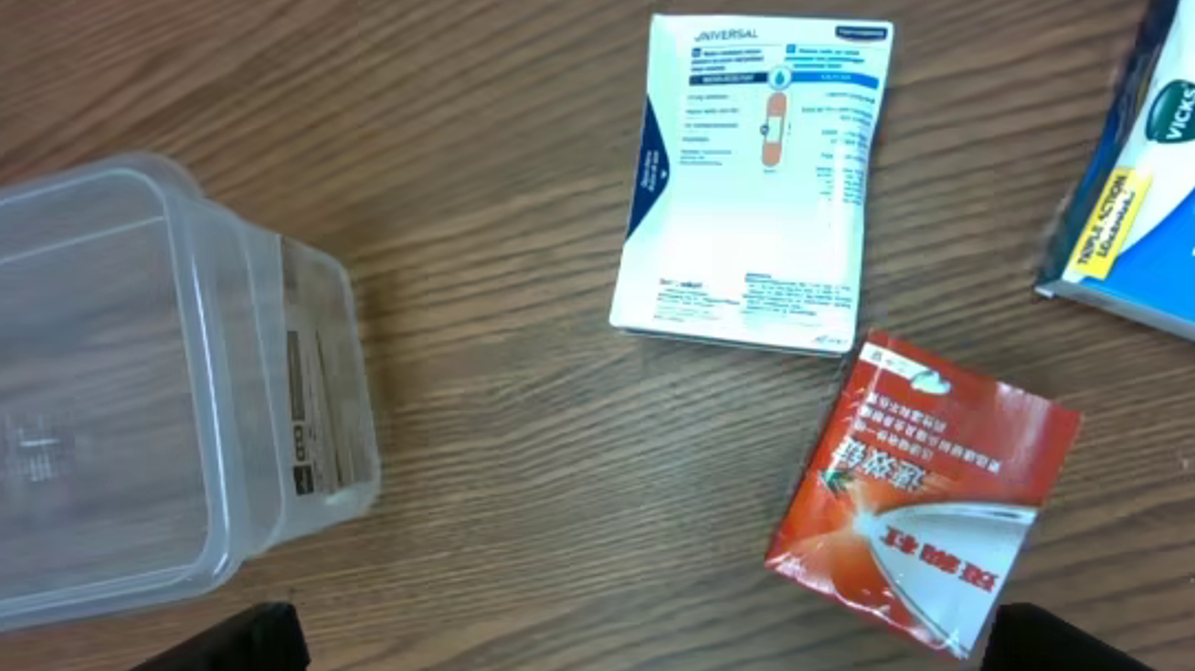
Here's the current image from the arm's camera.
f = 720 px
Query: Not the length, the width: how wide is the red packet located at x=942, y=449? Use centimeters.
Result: 6.9
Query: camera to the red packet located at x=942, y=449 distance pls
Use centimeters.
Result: 22.8
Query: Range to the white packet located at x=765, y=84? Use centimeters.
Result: 23.5
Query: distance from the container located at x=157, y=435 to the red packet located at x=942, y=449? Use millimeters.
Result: 332
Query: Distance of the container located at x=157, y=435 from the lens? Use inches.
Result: 12.9
